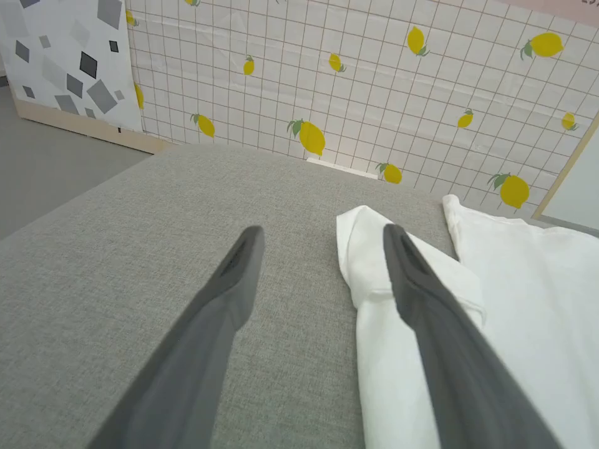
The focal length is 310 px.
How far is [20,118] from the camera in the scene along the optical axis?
1174 millimetres

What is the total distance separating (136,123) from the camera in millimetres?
1021

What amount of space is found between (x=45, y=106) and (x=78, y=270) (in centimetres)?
123.7

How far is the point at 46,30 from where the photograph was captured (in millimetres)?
918

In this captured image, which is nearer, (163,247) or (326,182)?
(163,247)

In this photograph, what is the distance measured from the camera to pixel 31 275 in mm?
217

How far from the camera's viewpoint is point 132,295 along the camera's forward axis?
0.21 metres

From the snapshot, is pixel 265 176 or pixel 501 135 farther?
pixel 501 135

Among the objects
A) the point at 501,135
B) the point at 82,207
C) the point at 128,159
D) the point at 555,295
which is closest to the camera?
the point at 555,295

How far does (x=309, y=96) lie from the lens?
82.2 cm

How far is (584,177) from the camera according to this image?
0.90m

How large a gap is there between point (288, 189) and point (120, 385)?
9.16 inches

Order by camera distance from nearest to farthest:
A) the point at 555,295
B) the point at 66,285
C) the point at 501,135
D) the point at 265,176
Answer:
the point at 66,285, the point at 555,295, the point at 265,176, the point at 501,135

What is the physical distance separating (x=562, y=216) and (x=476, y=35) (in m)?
0.72

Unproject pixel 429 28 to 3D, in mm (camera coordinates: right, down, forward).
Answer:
(296, -450, 664)

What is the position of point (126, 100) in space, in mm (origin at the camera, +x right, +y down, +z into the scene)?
(-553, -399, 981)

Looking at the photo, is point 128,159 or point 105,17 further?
point 128,159

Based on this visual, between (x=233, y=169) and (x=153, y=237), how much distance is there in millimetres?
133

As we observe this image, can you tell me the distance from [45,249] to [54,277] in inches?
1.34

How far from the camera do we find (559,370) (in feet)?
0.61

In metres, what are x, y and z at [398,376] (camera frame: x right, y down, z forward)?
(0.056, 0.086, 0.173)

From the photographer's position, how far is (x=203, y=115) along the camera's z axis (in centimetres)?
94.0

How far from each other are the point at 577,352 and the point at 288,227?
238 millimetres
